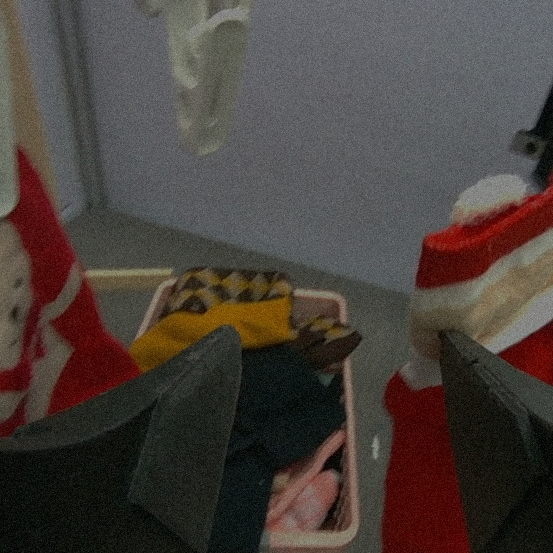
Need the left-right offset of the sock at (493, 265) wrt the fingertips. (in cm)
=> It comes to 4.1 centimetres right.
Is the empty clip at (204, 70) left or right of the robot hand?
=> Going by the photo, left.
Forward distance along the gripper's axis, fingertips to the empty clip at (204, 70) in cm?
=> I'd say 7.1 centimetres.
